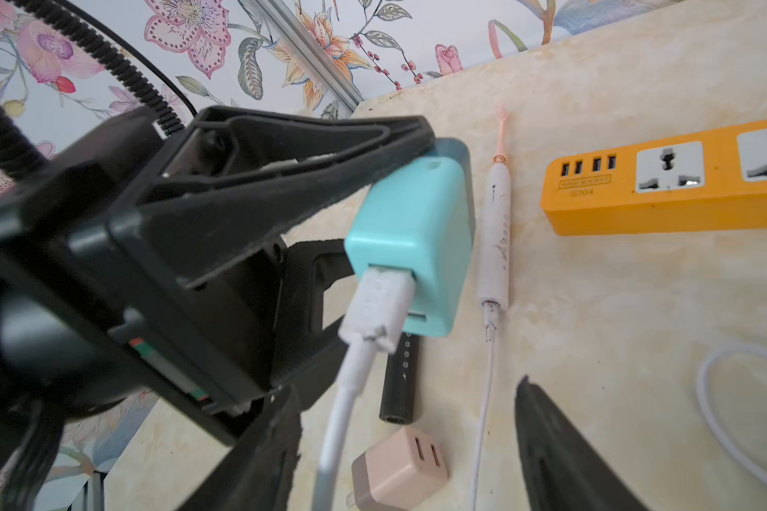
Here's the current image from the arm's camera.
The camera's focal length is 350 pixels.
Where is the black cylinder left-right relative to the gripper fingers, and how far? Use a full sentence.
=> To line the gripper up with the black cylinder, it needs to move 0.8 cm left.
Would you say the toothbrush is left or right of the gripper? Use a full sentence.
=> The toothbrush lies to the gripper's right.
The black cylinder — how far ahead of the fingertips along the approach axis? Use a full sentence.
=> Counting only the direction the gripper points, the black cylinder is ahead of the jaw tips by 11.3 cm.
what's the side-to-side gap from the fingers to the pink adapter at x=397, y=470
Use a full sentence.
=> Lining my fingers up with the pink adapter at x=397, y=470 takes a sideways move of 0.8 cm left.
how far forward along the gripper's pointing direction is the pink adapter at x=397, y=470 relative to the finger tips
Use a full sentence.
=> The pink adapter at x=397, y=470 lies ahead of the gripper tips, along the gripper axis, by 5.2 cm.
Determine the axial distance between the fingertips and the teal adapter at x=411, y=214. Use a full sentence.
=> In the pointing direction, the distance still to close between the jaws and the teal adapter at x=411, y=214 is 1.5 cm.
